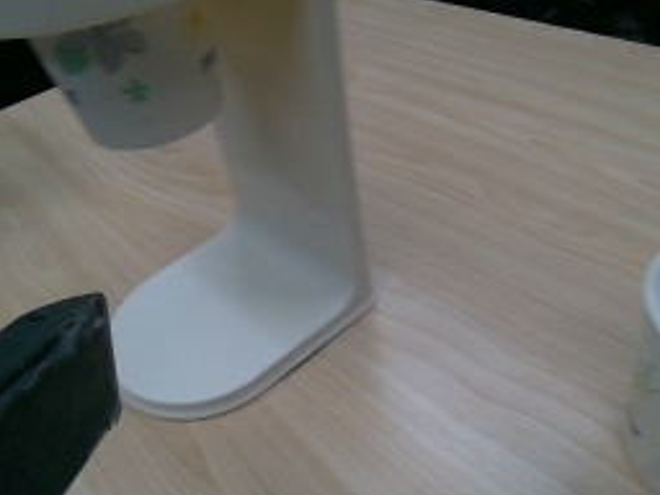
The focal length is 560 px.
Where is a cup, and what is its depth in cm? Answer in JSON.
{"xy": [130, 65], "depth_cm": 17.0}
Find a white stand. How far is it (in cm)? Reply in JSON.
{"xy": [228, 318], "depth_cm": 28.1}
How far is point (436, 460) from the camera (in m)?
0.226
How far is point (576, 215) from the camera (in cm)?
32.5
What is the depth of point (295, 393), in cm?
25.7
